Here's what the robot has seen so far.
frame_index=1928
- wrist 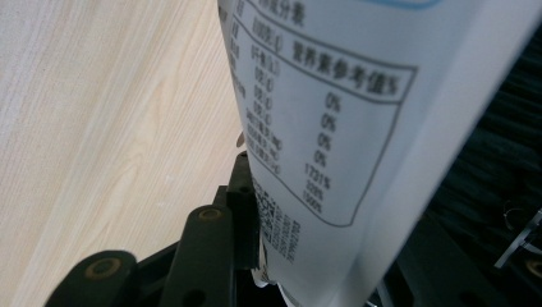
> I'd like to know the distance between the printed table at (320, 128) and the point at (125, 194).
27.8 cm
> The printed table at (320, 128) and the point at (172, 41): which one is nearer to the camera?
the printed table at (320, 128)
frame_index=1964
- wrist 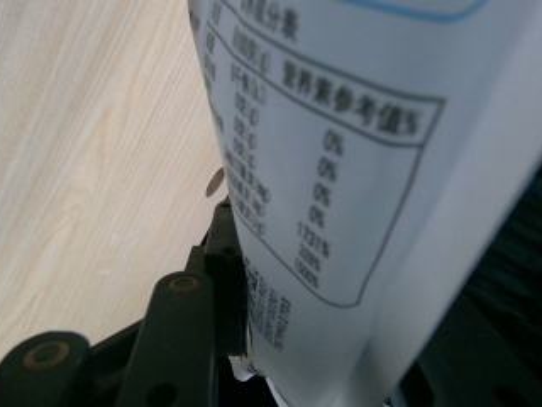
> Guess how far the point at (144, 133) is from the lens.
28.6 cm
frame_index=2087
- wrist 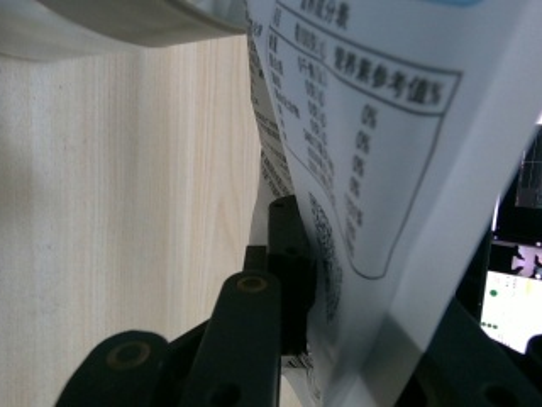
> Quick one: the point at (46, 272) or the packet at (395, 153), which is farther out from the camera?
the point at (46, 272)
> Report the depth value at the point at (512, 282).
141.3 cm
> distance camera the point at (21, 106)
15.5 cm
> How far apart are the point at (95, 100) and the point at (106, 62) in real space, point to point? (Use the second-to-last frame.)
2.5 cm
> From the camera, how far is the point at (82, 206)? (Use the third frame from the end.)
23.3 cm
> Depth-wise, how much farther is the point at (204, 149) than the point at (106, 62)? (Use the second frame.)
19.6 cm
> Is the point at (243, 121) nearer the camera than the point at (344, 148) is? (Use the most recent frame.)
no
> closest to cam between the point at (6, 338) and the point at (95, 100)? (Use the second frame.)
the point at (95, 100)
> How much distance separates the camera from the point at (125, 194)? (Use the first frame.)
27.9 cm
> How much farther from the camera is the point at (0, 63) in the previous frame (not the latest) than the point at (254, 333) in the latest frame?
9.8 cm
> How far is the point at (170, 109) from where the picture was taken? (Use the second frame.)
30.2 cm
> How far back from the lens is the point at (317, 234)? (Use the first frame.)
6.7 cm
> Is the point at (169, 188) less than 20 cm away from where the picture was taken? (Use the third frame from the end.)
no
